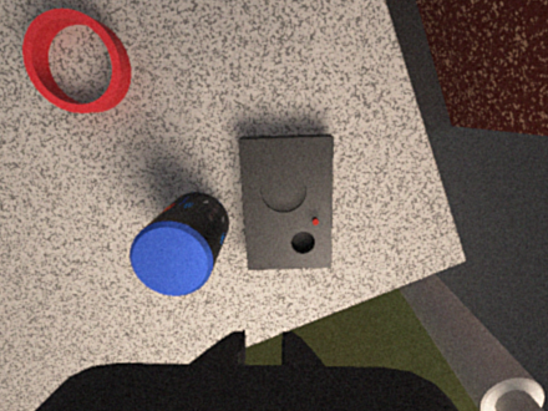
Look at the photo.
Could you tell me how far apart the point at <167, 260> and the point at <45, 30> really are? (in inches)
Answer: 9.9 in
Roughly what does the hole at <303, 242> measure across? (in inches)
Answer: 1.1 in
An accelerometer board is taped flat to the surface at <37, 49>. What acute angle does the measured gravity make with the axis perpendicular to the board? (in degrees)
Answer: 89 deg
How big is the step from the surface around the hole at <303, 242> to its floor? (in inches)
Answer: 0.8 in
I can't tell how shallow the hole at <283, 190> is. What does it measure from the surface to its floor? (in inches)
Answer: 0.2 in
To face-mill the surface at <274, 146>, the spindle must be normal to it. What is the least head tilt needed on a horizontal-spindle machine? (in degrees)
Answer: 90 deg
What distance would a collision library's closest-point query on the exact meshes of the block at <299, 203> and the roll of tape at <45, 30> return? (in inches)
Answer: 5.0 in
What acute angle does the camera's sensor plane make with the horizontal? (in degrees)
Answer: 17 deg
